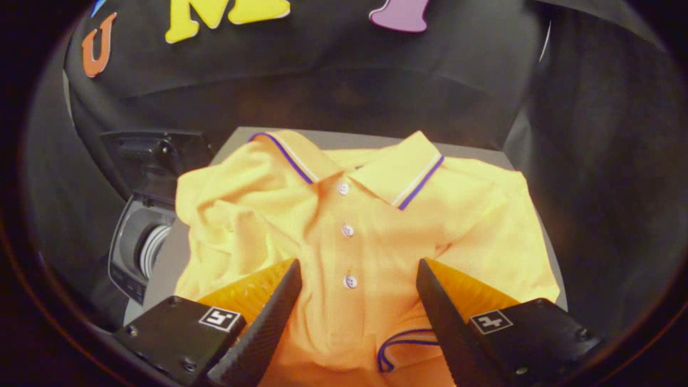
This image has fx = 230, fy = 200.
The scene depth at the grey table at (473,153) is 27.8 centimeters.
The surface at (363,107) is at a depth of 60.3 centimeters.
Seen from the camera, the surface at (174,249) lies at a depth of 17.0 centimeters.
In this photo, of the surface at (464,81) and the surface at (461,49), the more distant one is the surface at (464,81).
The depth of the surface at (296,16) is 36.3 centimeters.
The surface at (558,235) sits 37.1 centimeters from the camera.
